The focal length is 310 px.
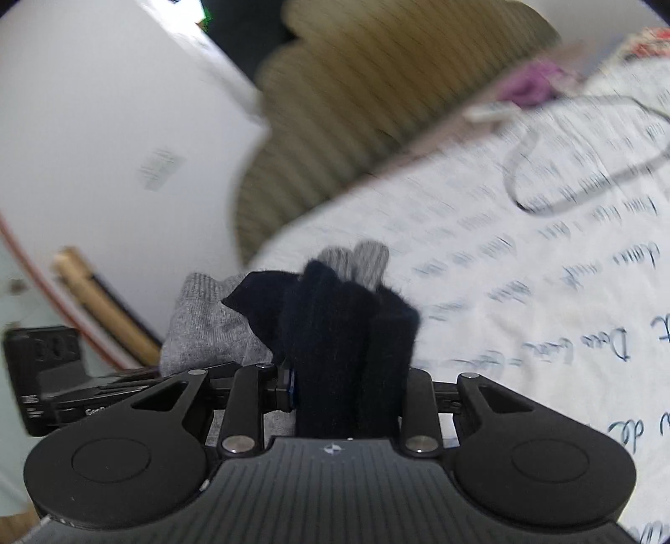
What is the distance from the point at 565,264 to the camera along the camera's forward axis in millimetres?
216

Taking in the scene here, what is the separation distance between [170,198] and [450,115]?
1134mm

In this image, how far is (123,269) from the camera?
1036 millimetres

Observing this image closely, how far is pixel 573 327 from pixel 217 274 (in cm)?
113.6

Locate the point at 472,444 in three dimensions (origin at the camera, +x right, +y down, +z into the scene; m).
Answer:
(0.029, 0.034, 0.053)

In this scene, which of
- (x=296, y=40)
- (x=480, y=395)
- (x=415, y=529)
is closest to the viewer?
(x=415, y=529)

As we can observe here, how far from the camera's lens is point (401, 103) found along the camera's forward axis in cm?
103.5

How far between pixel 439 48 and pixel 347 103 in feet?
1.686

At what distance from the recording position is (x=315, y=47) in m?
0.903

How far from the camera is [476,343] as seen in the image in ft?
0.763

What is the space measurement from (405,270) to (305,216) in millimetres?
764

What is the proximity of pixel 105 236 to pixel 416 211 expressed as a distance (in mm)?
1142

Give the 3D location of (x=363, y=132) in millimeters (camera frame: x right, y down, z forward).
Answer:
(116, -539, 1042)

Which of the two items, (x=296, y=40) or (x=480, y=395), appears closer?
(x=480, y=395)

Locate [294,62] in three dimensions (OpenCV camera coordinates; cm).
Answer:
(-13.1, -77.7, 91.1)

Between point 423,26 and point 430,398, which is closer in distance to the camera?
point 430,398

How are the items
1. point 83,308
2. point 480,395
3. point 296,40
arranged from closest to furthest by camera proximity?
1. point 480,395
2. point 83,308
3. point 296,40

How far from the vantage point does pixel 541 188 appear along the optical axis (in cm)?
30.8

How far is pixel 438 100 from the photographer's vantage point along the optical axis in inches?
41.59

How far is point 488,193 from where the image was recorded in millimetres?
385

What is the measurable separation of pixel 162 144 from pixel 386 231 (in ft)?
3.078

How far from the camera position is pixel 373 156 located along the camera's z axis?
1.078 meters

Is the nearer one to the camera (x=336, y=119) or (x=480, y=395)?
(x=480, y=395)
